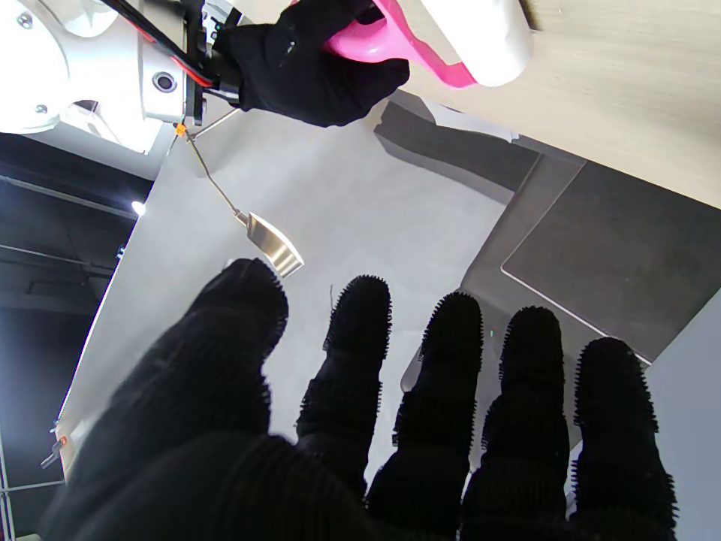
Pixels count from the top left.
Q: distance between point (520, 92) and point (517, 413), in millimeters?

337 millimeters or so.

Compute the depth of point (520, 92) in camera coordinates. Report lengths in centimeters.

The depth is 36.2 centimeters.

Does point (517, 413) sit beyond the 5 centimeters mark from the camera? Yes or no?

Yes.

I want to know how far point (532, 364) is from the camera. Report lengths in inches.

I'd say 4.6 inches.

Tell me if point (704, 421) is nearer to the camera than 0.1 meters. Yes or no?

No.

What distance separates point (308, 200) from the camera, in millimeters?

Roughly 848 millimeters from the viewpoint.

